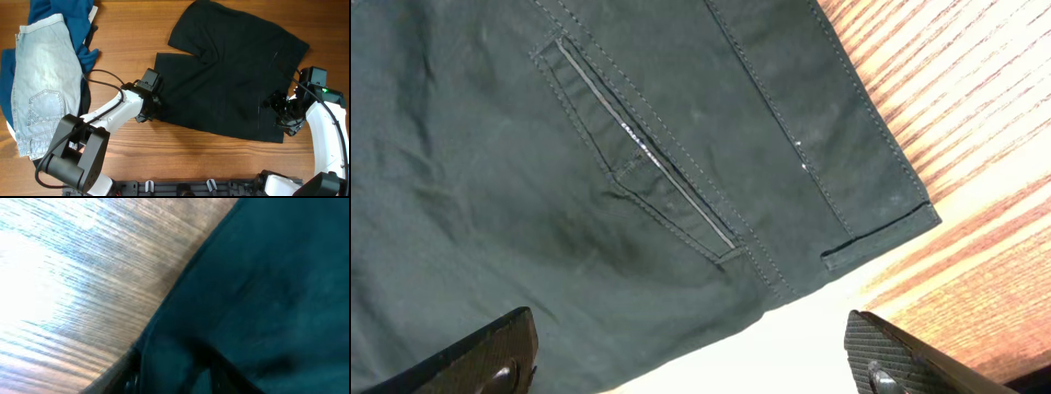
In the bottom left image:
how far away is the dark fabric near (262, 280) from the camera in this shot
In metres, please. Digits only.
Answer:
0.087
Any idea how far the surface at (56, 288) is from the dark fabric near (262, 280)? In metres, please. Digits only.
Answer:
0.095
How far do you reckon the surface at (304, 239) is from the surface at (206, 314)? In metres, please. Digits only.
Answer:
0.058
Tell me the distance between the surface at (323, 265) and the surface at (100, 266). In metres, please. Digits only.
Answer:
0.109
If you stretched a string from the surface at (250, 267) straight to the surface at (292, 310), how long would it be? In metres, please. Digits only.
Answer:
0.037
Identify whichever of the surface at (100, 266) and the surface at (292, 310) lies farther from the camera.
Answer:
surface at (292, 310)
